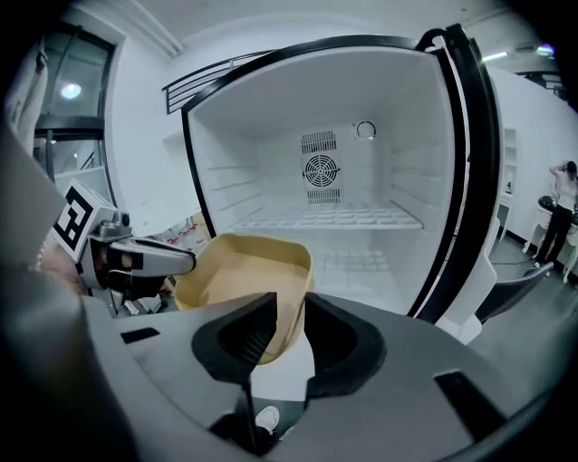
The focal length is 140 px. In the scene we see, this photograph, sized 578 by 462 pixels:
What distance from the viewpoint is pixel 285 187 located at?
387 millimetres

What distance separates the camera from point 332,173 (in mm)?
322

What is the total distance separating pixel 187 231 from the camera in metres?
2.172

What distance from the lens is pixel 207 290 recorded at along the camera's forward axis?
0.537 ft

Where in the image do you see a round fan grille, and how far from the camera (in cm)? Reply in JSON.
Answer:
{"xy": [318, 169], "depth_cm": 32.6}

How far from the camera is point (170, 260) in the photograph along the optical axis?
0.405ft

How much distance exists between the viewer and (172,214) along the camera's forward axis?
2.382m

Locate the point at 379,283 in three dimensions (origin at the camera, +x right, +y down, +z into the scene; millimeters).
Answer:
(212, 124, 278)

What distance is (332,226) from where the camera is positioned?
8.54 inches

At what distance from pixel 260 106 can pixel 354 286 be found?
1.414ft

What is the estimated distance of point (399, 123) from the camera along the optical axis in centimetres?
17.3

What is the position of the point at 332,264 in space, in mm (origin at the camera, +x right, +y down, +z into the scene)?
(122, 97, 375)

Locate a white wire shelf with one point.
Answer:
(339,216)

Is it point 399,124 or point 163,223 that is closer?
point 399,124

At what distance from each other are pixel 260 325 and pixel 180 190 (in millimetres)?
3711

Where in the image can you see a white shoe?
[265,418]

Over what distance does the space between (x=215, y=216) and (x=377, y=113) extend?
0.426m

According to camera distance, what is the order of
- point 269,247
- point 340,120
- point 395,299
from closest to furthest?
1. point 269,247
2. point 395,299
3. point 340,120

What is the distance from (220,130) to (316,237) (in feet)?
1.241

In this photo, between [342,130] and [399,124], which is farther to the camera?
[342,130]
